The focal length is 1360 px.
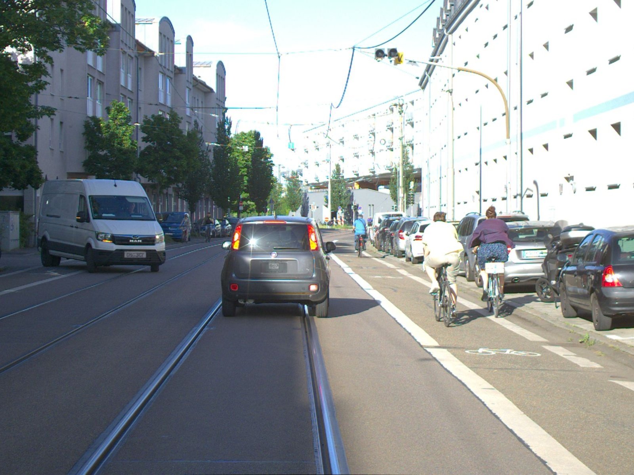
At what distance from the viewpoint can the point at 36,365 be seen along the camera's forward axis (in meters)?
13.6

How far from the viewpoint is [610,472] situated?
8.52m

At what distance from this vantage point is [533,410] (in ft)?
36.5

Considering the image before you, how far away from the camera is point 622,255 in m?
18.4

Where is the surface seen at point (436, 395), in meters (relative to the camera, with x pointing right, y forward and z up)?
(1.04, 11.77, -1.36)

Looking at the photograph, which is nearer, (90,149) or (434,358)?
(434,358)

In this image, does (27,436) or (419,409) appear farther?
(419,409)

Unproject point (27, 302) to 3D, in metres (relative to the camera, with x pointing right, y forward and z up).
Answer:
(-5.07, 23.72, -1.13)

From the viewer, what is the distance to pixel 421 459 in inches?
343

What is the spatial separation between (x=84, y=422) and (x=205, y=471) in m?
2.09

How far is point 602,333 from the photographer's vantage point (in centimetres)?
1844

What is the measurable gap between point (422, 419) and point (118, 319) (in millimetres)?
10009

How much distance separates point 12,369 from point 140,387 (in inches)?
74.4

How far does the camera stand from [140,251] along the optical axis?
118ft

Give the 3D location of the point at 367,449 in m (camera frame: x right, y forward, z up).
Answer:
(0.33, 9.00, -1.39)

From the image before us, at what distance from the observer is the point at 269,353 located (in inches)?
594

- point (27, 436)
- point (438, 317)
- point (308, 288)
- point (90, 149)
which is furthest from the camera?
point (90, 149)

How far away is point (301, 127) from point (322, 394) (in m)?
68.1

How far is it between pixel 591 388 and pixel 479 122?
48879mm

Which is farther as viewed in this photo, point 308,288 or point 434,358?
point 308,288

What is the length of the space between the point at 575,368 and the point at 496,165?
40.6 metres

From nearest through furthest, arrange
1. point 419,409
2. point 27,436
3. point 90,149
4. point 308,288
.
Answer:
point 27,436 < point 419,409 < point 308,288 < point 90,149

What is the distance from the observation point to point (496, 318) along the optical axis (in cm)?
2158
